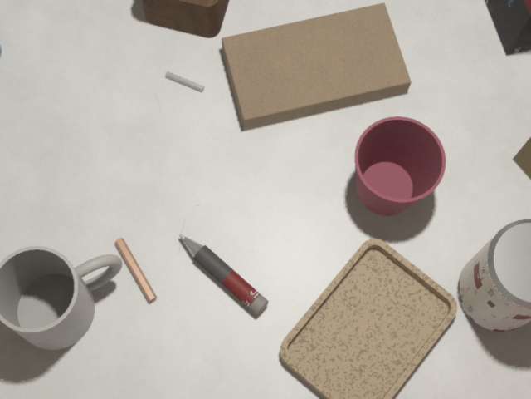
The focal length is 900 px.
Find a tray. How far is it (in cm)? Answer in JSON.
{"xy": [368, 327], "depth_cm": 80.6}
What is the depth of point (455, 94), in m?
0.883
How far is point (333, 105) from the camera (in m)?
0.862
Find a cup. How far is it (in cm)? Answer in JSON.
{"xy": [397, 165], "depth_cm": 85.4}
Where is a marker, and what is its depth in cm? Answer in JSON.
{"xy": [226, 276], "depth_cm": 80.2}
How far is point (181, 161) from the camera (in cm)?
85.2
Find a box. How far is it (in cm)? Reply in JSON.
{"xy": [314, 66], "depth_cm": 86.0}
